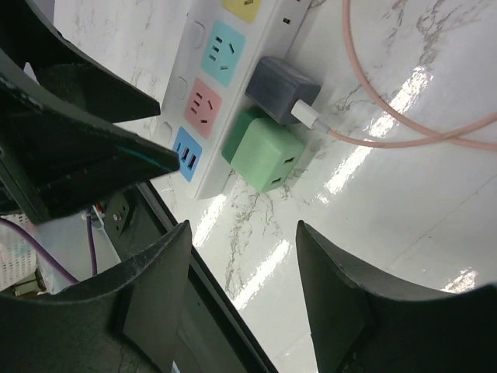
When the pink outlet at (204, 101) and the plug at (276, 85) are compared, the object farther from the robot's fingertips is the pink outlet.
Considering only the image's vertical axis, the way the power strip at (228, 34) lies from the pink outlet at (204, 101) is up.
